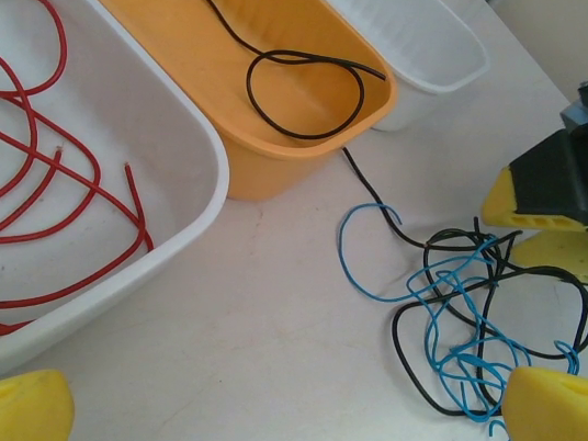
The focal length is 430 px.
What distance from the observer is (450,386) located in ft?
0.88

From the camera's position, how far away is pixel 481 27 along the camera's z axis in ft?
2.05

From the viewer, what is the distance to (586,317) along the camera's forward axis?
14.16 inches

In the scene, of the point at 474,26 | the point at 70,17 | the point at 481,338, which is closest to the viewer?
the point at 70,17

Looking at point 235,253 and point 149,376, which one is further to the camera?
point 235,253

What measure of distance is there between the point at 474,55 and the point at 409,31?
2.94 inches

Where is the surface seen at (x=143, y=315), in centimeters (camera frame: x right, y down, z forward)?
(-7.5, 4.7, 21.0)

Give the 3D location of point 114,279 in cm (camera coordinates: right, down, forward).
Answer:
(-6.4, 2.1, 15.0)

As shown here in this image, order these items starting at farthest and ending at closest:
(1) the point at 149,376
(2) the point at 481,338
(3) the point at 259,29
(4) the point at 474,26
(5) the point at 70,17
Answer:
1. (4) the point at 474,26
2. (3) the point at 259,29
3. (2) the point at 481,338
4. (5) the point at 70,17
5. (1) the point at 149,376

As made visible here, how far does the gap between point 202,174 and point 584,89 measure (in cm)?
27.3

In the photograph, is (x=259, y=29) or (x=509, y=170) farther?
(x=259, y=29)

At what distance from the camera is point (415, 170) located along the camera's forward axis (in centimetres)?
37.3

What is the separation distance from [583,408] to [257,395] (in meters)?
0.17

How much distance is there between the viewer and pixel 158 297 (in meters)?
0.22

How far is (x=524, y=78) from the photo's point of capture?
59.5 cm

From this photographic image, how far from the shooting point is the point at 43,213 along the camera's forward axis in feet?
0.69

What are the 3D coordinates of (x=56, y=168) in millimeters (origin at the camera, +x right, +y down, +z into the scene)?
(-123, -27, 218)

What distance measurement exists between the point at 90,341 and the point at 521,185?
0.25 meters

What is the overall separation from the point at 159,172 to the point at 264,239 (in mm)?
74

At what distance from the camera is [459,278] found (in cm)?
32.4

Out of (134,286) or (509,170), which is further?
(509,170)

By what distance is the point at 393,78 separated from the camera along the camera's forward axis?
305 millimetres

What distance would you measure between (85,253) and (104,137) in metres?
0.07
